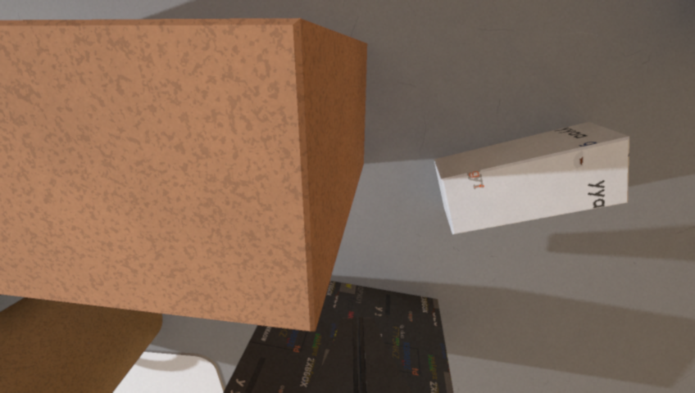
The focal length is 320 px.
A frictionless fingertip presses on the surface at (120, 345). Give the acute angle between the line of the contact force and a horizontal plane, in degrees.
Approx. 3°.

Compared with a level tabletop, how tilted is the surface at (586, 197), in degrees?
Approx. 0°.

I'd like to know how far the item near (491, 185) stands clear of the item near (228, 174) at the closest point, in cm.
Approx. 3.3 cm.

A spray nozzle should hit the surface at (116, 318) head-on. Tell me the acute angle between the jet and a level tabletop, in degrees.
Approx. 3°.

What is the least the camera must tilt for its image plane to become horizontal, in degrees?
Approx. 26°.

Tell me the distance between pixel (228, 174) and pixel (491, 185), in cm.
Approx. 10.5 cm.

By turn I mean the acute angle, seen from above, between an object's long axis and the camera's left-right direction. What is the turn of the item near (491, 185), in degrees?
Approx. 17°.

